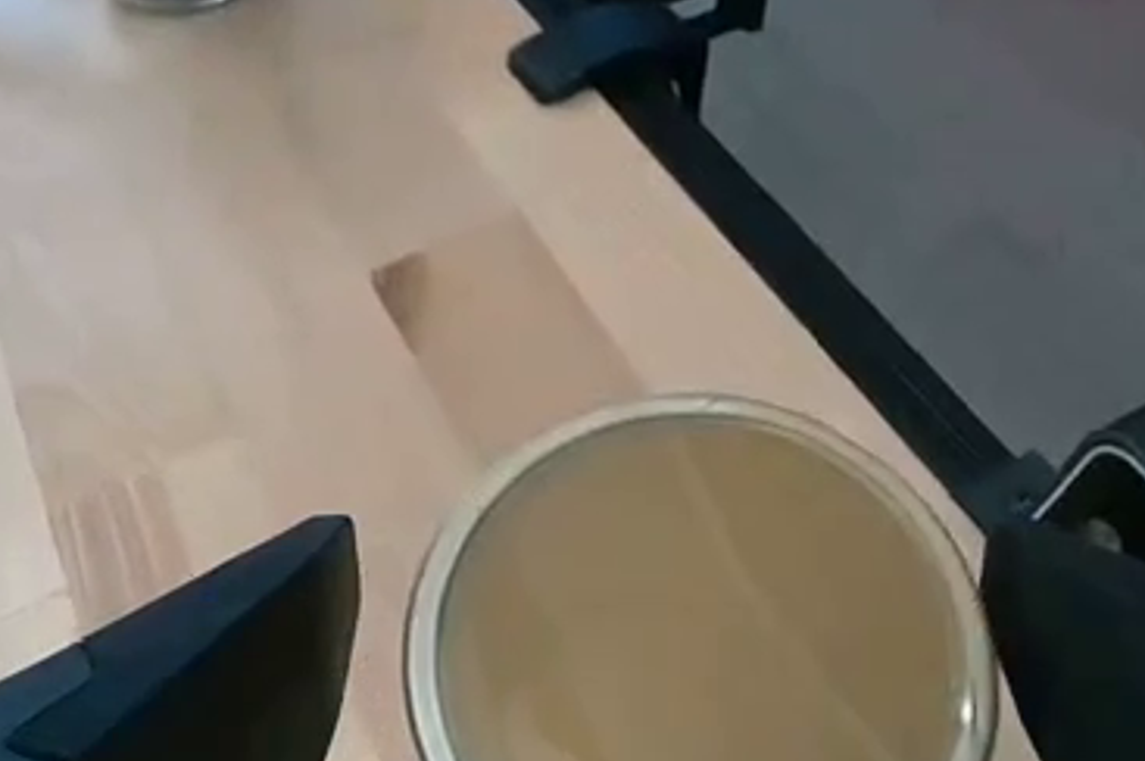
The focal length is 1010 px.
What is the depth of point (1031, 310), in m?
1.271
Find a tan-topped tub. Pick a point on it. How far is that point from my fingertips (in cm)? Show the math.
Where the fingertips would meet: at (669, 576), depth ≈ 11.0 cm
Tan-topped tub: at (697, 656), depth ≈ 10.0 cm
Ahead = object depth - fingertip depth = 10.0 - 11.0 = -1.0 cm
Right of the fingertips ≈ 0.2 cm
Down from the fingertips ≈ 0.6 cm
Distance = √(ahead² + right² + down²) = √((-1.0)² + 0.2² + 0.6²) = 1.2 cm
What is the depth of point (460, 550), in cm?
10.5
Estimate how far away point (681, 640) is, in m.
0.101
